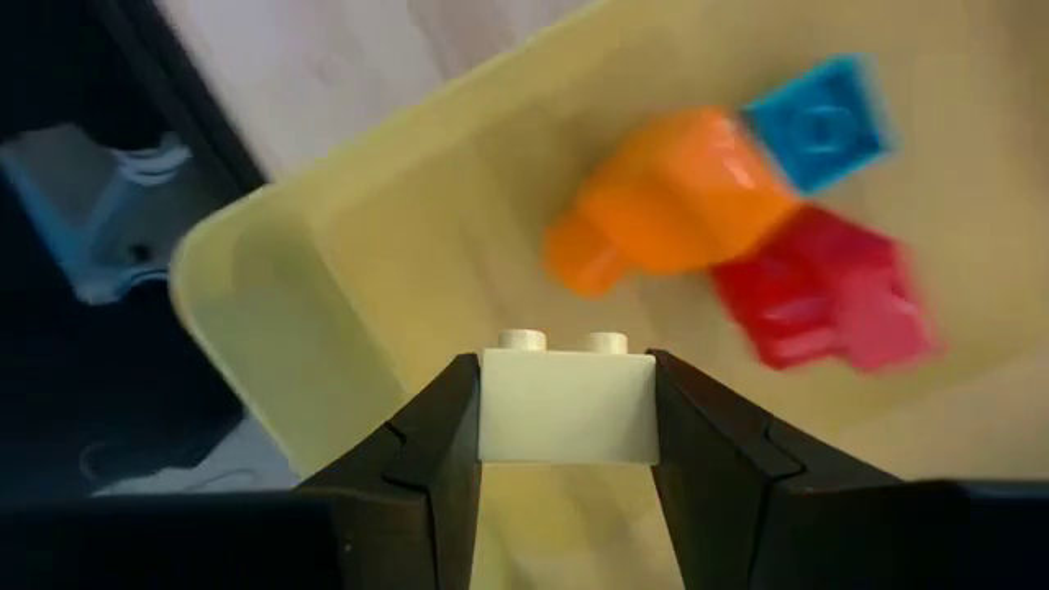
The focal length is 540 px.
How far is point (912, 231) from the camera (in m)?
0.189
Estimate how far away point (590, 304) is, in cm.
19.7
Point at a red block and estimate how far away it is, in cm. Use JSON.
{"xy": [828, 295], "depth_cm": 13.1}
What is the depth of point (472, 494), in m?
0.086
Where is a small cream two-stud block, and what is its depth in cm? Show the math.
Pixel: (571, 394)
Edges: (568, 351), (568, 462)
Size in the image = 462 − 351 = 111 px
Physical size ≈ 2.0 cm
Depth = focal length × physical size / size in the image = 540 × 2.0 / 111 = 9.7 cm
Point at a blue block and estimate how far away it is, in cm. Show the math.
Pixel: (815, 113)
Edges: (797, 79), (850, 173)
Size in the image = √((850 − 797)² + (173 − 79)²) = 108 px
Physical size ≈ 3.2 cm
Depth = focal length × physical size / size in the image = 540 × 3.2 / 108 = 16.0 cm
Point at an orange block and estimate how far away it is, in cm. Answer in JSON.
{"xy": [672, 207], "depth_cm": 12.8}
